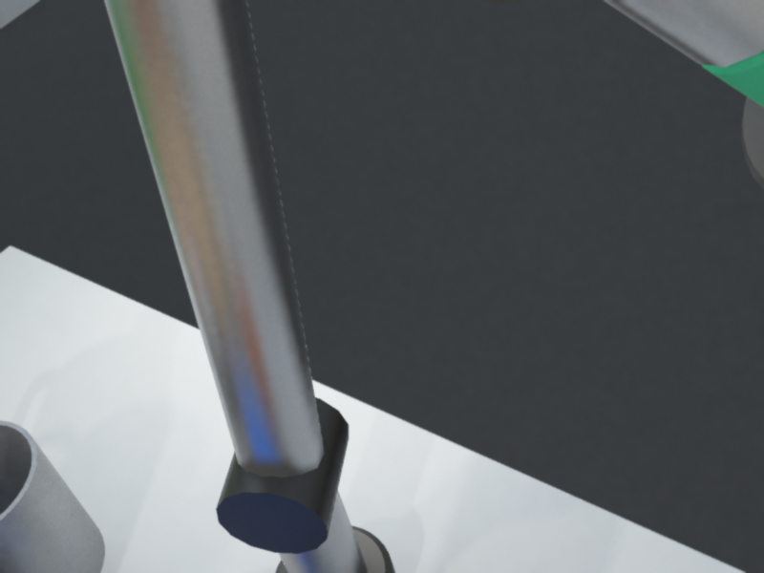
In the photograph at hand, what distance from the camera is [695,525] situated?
1.311 m

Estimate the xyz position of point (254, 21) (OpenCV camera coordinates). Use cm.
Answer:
(-38.4, -79.9, 274.6)

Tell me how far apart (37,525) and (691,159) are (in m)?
1.671

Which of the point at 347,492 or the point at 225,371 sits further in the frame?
the point at 347,492

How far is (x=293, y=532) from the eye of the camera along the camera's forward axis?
422 mm

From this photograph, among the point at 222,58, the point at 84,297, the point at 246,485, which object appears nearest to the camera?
the point at 222,58

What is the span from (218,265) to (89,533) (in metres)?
0.325

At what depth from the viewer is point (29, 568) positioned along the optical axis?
0.522 m

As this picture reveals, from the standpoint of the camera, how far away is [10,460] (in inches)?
22.56

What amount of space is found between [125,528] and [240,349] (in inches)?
12.09

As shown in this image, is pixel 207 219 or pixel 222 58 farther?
pixel 207 219

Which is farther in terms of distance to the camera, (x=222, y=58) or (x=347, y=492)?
(x=347, y=492)

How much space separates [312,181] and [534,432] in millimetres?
878

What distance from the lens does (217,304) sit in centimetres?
33.1

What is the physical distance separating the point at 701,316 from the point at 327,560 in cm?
127.6

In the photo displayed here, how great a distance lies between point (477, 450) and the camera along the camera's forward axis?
1474 millimetres

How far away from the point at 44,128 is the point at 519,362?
5.215 feet

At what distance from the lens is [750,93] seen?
8.50 inches

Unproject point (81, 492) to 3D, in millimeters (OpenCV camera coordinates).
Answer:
(-207, 142, 627)

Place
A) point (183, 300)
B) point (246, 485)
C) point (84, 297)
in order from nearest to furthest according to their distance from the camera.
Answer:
point (246, 485), point (84, 297), point (183, 300)

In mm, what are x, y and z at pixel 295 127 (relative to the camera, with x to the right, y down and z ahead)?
(-216, -397, 2275)

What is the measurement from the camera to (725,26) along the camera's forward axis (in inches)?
7.63

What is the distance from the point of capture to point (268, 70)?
2.512 metres
